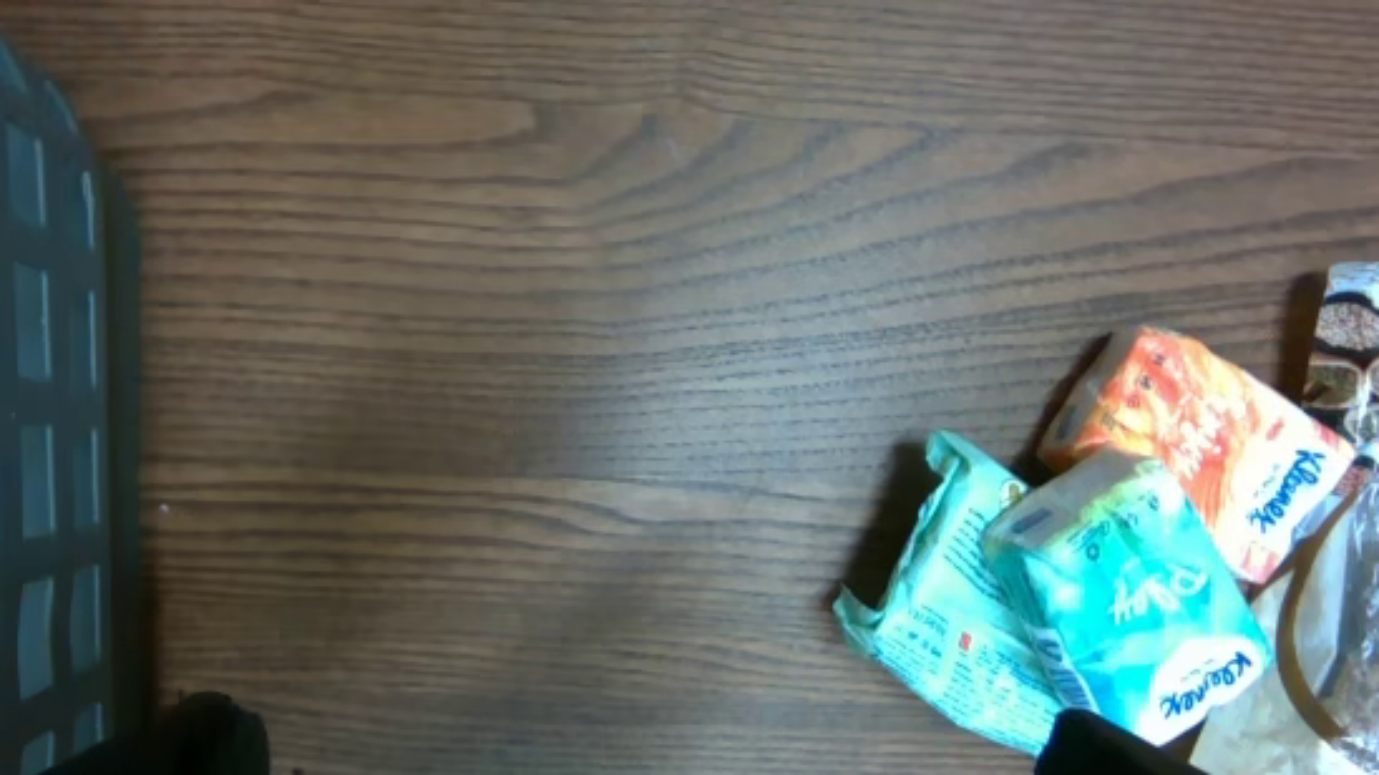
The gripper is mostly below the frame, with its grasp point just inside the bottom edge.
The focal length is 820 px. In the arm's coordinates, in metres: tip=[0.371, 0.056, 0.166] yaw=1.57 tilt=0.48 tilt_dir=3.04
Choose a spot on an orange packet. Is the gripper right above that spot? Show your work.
Orange packet: at (1163, 403)
Spot straight below the gripper: (616, 568)
Gap right in the image ≈ 0.169 m
Gap up in the image ≈ 0.054 m
Image right, in the arm's axes = (cos(yaw), sin(yaw)) = (cos(1.57), sin(1.57)) = (0.001, 1.000)
Image up, in the arm's axes = (-sin(yaw), cos(yaw)) = (-1.000, 0.001)
Move = gap right × image right + gap up × image up = 0.169 × (0.001, 1.000) + 0.054 × (-1.000, 0.001) = (-0.054, 0.169) m
Goal = tip + move = (0.371, 0.056) + (-0.054, 0.169) = (0.317, 0.225) m
Distance to move = √((-0.054)² + 0.169²) = 0.177 m
Lined up (within 0.02 m)? 0.177 ≥ 0.02, so no
